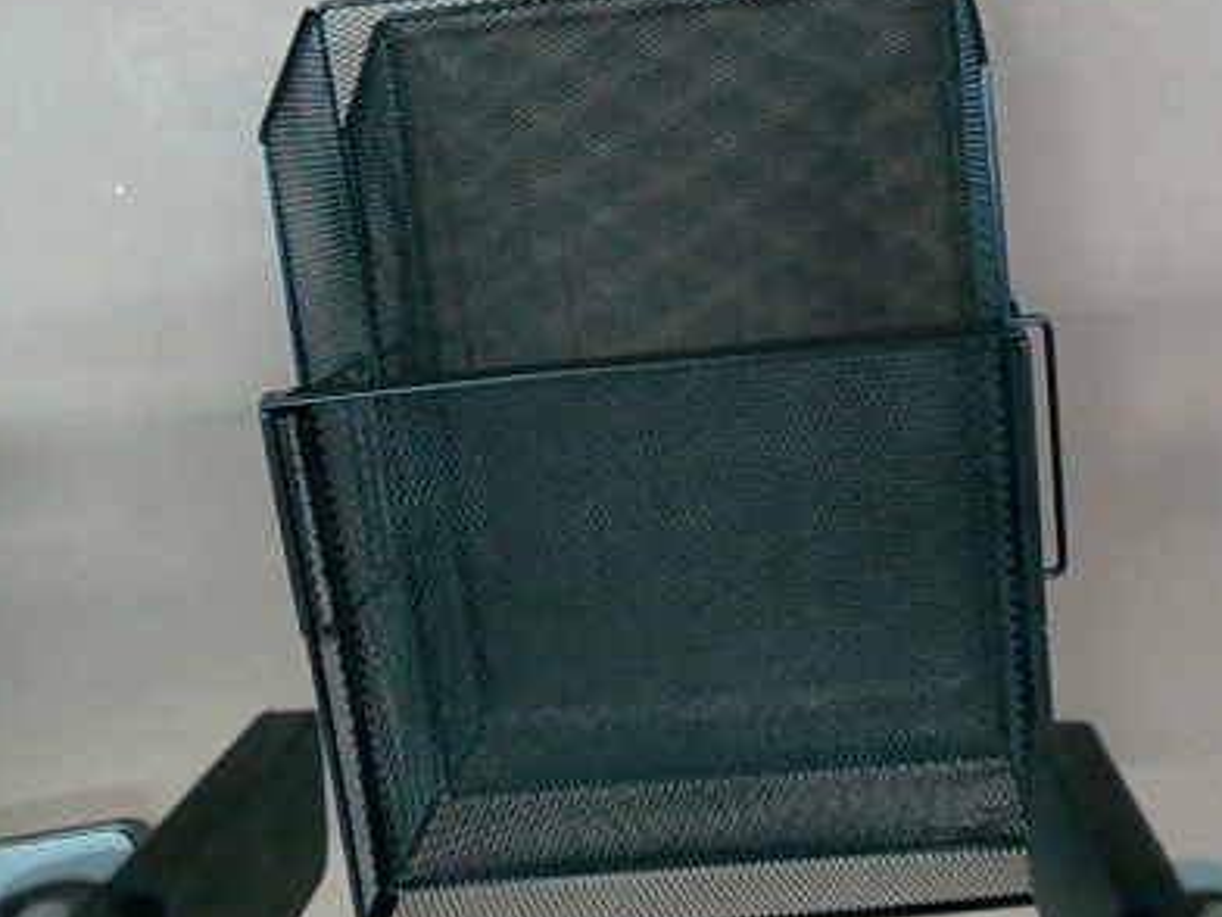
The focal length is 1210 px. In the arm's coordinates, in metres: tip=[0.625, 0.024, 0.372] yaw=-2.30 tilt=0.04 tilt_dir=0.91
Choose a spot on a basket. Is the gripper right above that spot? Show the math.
Basket: at (653, 447)
Where the gripper would land: (773, 344)
Error right in the picture ≈ -0.054 m
Error up in the picture ≈ -0.046 m
Picture right, in the arm's axes = (cos(yaw), sin(yaw)) = (cos(-2.30), sin(-2.30)) = (-0.666, -0.746)
Picture up, in the arm's axes = (-sin(yaw), cos(yaw)) = (0.746, -0.666)
Move = error right · picture right + error up · picture up = -0.054 · (-0.666, -0.746) + (-0.046) · (0.746, -0.666) = (0.002, 0.071) m
Goal = tip + move = (0.625, 0.024) + (0.002, 0.071) = (0.627, 0.095) m
Length of the move = √(0.002² + 0.071²) = 0.071 m
Lined up (within 0.02 m)? 0.071 ≥ 0.02, so no
